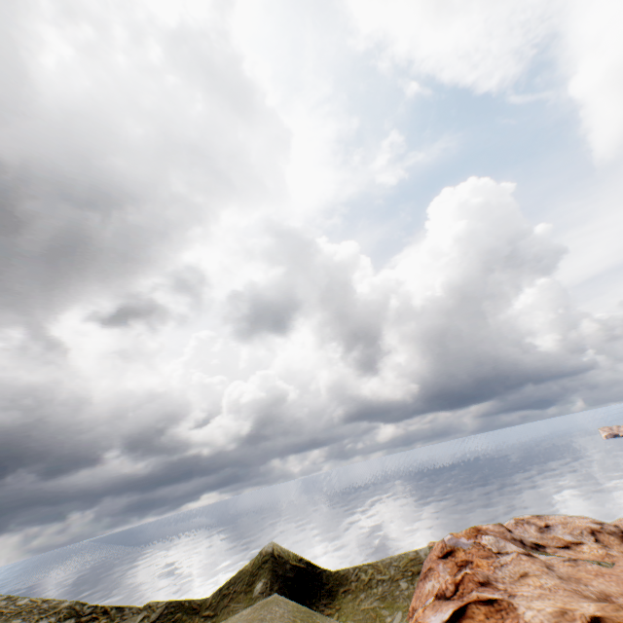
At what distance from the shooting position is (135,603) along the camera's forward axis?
7788cm

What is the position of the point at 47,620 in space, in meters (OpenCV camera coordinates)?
(-20.14, 23.55, 23.73)

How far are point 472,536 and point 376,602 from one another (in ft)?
27.9

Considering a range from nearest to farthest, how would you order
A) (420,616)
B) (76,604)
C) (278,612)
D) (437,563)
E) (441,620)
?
(278,612) < (441,620) < (420,616) < (437,563) < (76,604)

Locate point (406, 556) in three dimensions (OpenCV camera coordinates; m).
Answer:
(7.91, 20.40, 25.95)

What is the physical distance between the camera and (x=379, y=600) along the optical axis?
2259 cm

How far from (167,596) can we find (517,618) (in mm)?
96705

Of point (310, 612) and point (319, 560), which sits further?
point (319, 560)

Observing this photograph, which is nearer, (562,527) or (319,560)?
(562,527)

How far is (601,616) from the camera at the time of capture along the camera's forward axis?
40.7 feet

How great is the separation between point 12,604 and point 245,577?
18.8 m

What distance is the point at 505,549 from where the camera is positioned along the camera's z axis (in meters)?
20.9

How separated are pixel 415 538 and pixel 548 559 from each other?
67.9 metres

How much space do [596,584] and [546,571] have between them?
235 centimetres

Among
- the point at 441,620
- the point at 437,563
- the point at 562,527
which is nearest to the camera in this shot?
the point at 441,620

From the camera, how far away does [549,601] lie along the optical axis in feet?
47.4

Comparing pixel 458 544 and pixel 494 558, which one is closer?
pixel 494 558

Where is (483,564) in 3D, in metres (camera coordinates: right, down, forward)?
(10.96, 16.12, 19.88)

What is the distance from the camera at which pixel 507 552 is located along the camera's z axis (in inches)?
809

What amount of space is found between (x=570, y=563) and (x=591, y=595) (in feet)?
18.8

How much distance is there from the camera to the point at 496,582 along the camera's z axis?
16906 mm

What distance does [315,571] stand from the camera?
25.6m

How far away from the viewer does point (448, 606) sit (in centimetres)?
1553
